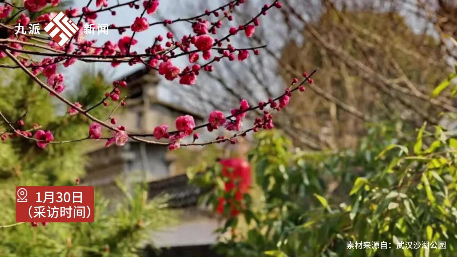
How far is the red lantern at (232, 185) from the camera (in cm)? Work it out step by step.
Endpoints: (236, 157), (232, 216)
Actual size ~ 26.9 cm
Size in pixels = sqrt((236 - 232)**2 + (216 - 157)**2) = 59 px
Focal length ~ 620 px
Depth = focal length * actual size / size in pixels = 620 * 26.9 / 59 = 282.7 cm
